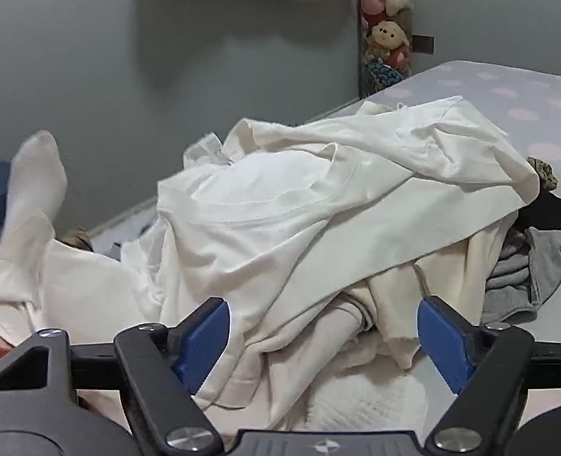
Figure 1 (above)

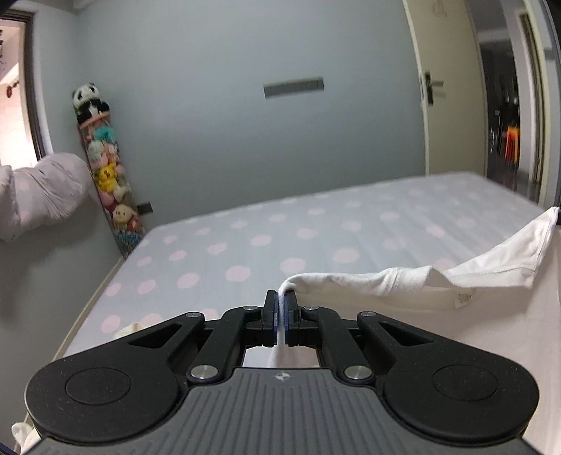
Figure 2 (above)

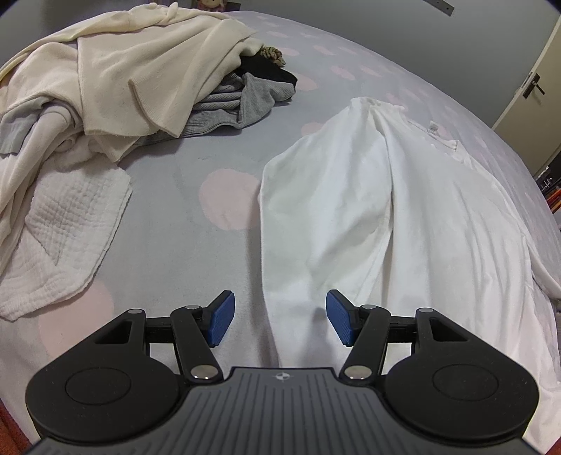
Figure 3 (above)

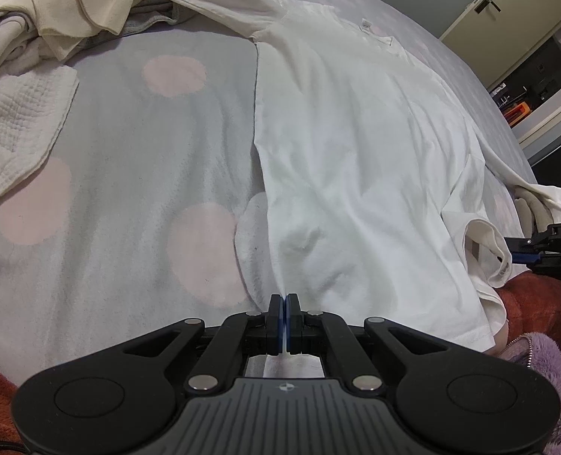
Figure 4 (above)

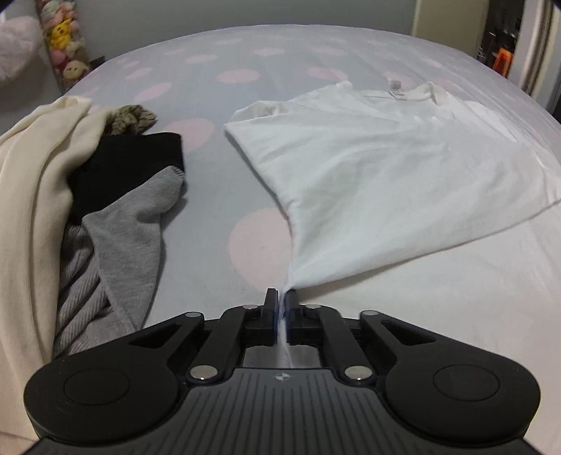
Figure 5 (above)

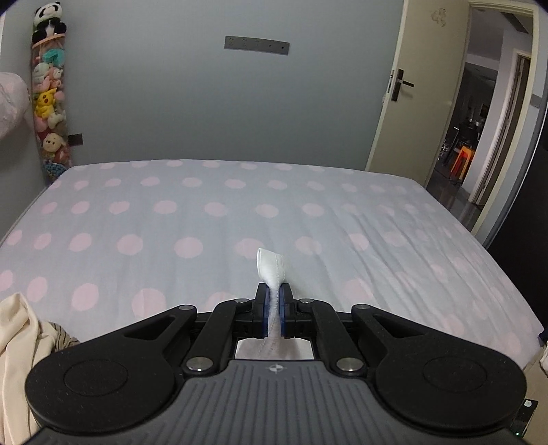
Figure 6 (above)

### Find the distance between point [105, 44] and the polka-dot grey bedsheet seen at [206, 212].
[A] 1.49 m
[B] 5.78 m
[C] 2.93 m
A

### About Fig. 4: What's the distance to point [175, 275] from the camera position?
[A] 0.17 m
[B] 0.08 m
A

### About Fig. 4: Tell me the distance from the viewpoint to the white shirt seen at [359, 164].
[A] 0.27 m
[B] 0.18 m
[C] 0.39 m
A

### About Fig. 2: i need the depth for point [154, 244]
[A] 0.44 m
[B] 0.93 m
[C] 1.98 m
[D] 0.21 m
B

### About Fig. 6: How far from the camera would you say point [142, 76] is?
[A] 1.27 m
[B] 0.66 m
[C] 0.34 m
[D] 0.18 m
A

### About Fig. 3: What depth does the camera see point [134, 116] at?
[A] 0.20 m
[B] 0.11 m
A

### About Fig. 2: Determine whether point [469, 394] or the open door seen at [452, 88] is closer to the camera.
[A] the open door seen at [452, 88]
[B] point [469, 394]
B

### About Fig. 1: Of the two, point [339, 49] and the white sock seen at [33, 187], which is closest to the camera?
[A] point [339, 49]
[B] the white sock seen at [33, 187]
B

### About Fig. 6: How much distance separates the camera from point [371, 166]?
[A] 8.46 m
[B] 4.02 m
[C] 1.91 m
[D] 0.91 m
C

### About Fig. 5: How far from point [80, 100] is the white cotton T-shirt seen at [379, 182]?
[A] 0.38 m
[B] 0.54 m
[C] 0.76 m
A

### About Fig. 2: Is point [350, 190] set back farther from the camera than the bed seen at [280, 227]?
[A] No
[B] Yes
B

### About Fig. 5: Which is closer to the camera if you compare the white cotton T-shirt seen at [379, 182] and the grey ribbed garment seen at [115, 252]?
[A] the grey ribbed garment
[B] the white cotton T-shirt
A

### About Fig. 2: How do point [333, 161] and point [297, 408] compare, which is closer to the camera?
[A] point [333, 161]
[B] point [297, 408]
B

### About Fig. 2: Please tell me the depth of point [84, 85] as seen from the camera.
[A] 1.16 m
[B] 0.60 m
A

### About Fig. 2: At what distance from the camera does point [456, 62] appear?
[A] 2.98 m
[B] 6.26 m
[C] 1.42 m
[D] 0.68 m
C

